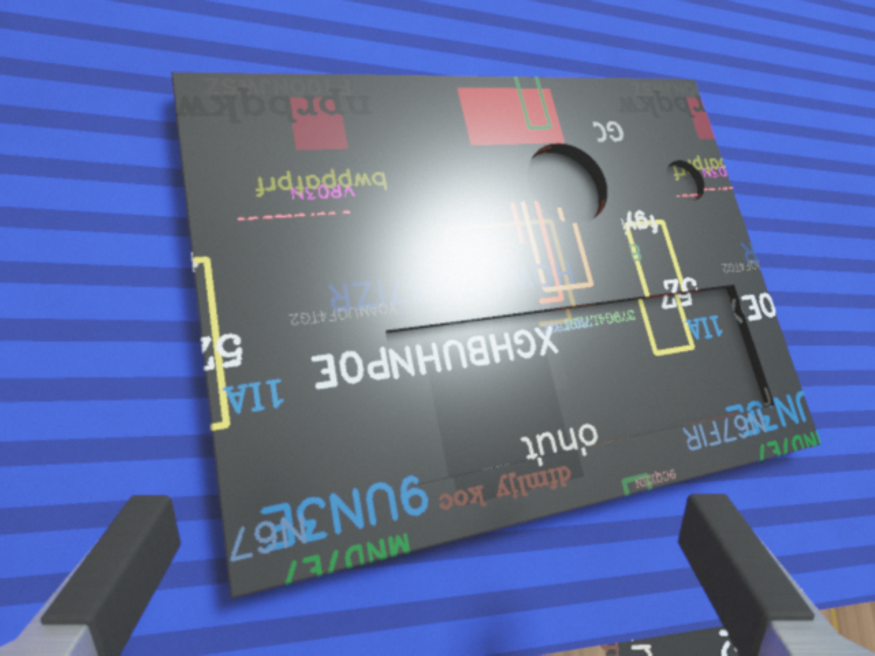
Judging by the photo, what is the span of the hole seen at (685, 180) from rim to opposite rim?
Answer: 0.017 m
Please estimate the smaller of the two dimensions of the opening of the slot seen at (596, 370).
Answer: 0.044 m
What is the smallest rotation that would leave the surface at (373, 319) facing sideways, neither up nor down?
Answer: 90 degrees
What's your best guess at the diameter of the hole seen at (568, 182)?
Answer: 0.031 m
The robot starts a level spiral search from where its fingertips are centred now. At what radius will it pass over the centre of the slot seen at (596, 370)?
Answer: 0.076 m
